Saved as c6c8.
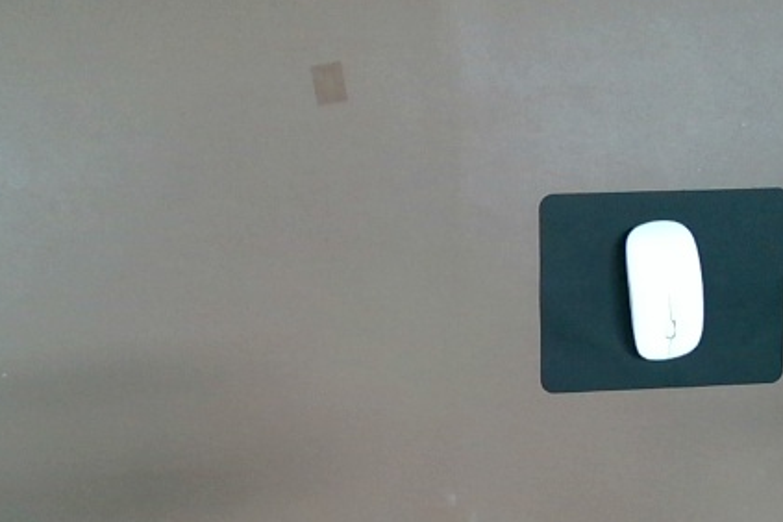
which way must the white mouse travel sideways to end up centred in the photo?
Left
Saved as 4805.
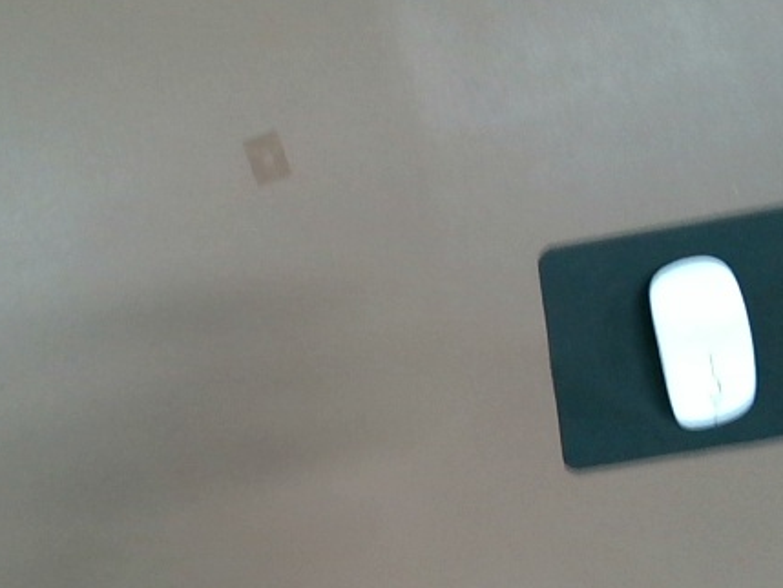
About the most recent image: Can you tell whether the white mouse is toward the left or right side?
Right
